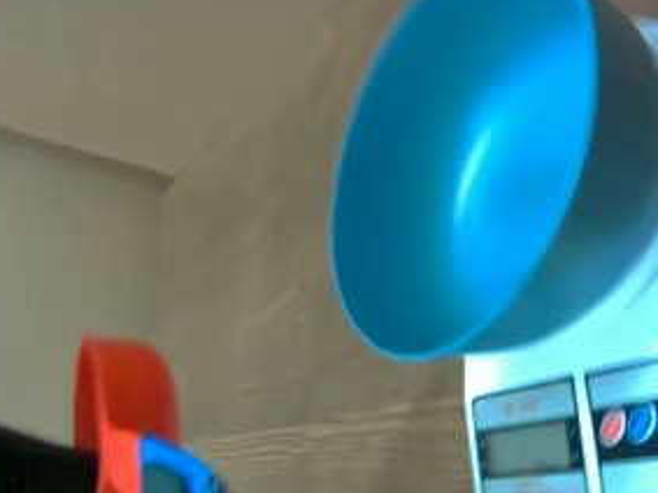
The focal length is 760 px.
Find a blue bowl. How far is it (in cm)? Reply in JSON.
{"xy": [503, 170], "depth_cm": 36.1}
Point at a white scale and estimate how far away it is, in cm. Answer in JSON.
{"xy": [621, 412], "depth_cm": 30.6}
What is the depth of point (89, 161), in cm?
100.4
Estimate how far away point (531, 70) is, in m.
0.338
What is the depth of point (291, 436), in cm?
60.4
